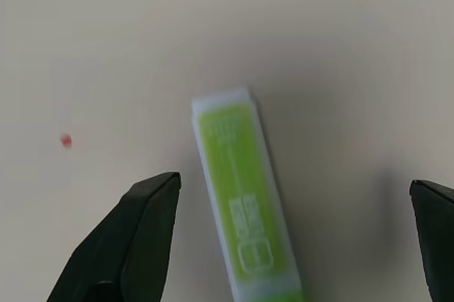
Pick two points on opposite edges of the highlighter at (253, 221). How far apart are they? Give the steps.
Physical span ≈ 2.5 cm
Edge pixels: (217, 230), (282, 214)
Apparent span = sqrt((282 - 217)^2 + (230 - 214)^2) = 67 px
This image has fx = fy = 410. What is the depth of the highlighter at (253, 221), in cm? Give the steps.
Depth = focal length * physical span / apparent span = 410 * 2.5 / 67 = 15.3 cm
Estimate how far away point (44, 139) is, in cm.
17.0
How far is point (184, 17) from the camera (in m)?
0.17
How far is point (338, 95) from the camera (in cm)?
16.2
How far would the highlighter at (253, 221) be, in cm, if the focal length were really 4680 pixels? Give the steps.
Depth = focal length * physical span / apparent span = 4680 * 2.5 / 67 = 174.6 cm
